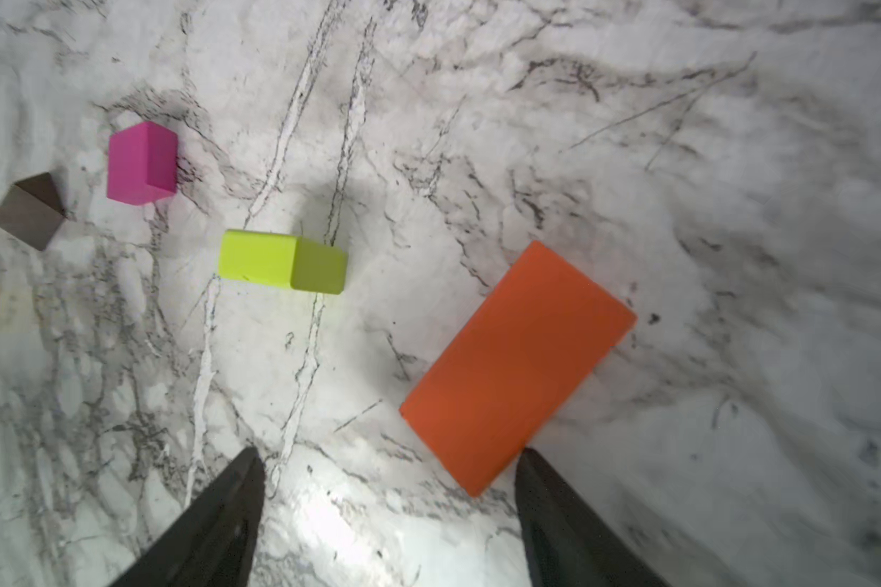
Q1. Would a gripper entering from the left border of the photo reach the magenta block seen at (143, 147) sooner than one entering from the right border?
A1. yes

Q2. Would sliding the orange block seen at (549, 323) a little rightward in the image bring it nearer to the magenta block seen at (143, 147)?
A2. no

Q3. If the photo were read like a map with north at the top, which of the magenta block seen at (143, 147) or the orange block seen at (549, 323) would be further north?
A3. the magenta block

